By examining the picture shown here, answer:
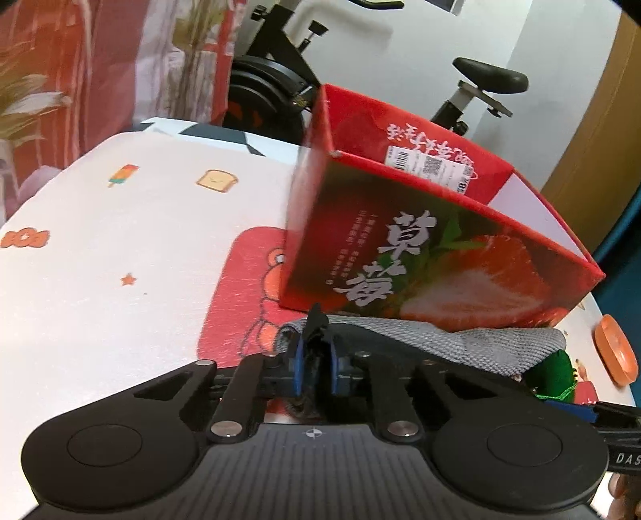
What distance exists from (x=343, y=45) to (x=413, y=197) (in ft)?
3.420

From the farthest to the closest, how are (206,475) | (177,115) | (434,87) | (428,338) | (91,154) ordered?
(434,87) > (177,115) > (91,154) > (428,338) > (206,475)

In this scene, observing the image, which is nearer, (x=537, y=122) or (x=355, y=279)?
(x=355, y=279)

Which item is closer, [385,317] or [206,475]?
[206,475]

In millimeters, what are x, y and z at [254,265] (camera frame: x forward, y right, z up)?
(248, -51, 3)

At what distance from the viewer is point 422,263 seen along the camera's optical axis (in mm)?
188

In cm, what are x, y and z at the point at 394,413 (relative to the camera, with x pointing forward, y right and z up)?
(6.3, 1.8, -3.4)

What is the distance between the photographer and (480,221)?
6.42 inches

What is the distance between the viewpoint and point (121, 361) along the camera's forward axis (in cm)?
15.5

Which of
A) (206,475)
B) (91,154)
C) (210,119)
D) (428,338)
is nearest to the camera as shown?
(206,475)

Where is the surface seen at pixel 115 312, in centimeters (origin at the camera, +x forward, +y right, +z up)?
(17.5, -14.1, -3.1)

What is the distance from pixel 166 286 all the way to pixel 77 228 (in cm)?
11.8

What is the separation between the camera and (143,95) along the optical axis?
0.363 metres

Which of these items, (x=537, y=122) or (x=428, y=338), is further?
(x=537, y=122)

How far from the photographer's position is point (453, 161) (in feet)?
1.159

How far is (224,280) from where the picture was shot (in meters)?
0.227

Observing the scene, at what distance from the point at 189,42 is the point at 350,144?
0.387m

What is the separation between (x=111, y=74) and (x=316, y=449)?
44.9 centimetres

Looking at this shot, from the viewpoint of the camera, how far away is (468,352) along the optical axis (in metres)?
0.211

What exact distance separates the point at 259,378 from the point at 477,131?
128.6 centimetres

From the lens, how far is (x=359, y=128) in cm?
33.2

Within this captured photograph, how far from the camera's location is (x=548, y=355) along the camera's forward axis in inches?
8.55

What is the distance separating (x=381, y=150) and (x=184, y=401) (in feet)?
1.171
